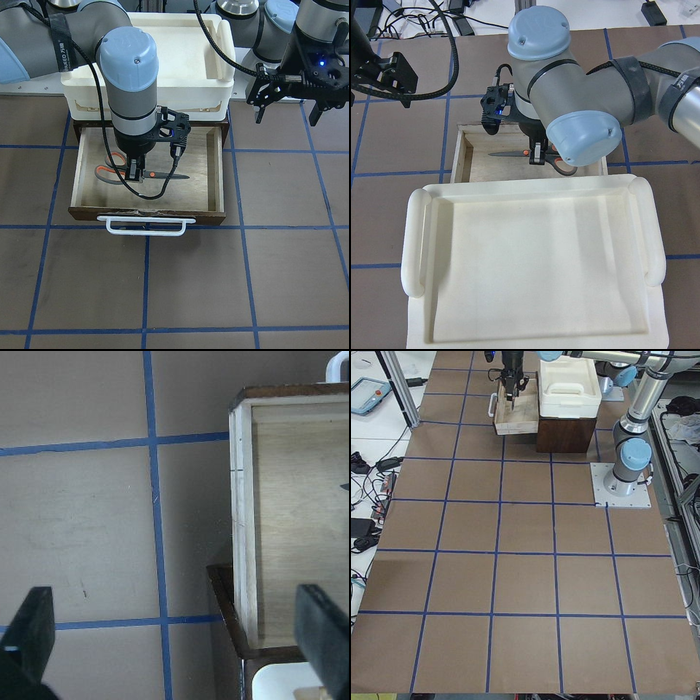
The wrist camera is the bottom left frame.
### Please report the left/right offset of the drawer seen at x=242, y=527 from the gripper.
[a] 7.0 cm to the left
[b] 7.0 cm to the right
b

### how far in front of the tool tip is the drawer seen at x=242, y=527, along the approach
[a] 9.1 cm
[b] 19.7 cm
b

